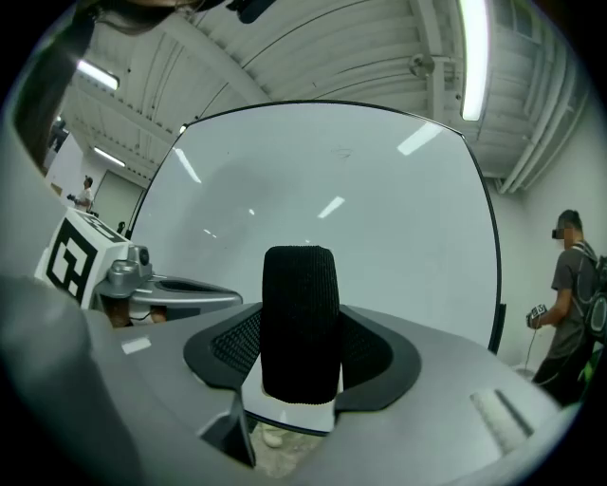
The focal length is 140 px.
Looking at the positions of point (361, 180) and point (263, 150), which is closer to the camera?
point (361, 180)

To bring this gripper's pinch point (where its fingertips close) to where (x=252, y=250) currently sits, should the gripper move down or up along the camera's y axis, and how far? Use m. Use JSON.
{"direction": "up", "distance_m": 0.036}

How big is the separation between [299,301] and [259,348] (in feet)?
0.144

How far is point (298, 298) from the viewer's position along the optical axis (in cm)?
8.6

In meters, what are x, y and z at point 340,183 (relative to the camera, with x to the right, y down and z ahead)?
(0.072, -0.113, 0.267)

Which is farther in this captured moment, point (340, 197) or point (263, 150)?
point (263, 150)

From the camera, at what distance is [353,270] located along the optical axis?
0.763 ft

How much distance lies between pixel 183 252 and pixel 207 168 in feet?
0.780

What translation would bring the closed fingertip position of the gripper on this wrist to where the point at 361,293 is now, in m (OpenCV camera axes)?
(0.103, 0.035, 0.116)

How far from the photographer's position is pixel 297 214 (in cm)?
26.6

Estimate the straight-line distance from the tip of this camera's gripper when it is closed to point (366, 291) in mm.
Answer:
163

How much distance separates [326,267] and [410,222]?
0.774 ft

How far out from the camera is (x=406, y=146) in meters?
0.265

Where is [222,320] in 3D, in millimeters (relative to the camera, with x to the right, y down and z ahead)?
(-40, 39, 60)

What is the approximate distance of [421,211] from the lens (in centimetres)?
23.3

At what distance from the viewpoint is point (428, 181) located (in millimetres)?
242

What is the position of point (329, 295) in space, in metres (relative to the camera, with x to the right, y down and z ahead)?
(0.016, 0.035, 0.087)

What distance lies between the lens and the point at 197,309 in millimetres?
106

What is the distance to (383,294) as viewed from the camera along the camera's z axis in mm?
216

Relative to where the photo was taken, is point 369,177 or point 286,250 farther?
point 369,177

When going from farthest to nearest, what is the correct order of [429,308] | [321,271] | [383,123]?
[383,123], [429,308], [321,271]

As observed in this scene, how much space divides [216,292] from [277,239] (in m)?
0.150

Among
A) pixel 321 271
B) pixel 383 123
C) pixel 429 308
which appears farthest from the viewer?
pixel 383 123

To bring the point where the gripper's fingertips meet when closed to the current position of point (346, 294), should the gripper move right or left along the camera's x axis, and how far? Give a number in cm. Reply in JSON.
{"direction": "right", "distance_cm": 7.7}

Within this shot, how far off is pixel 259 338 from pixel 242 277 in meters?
0.197

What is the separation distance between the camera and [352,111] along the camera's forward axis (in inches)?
12.07

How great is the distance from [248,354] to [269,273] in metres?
0.052
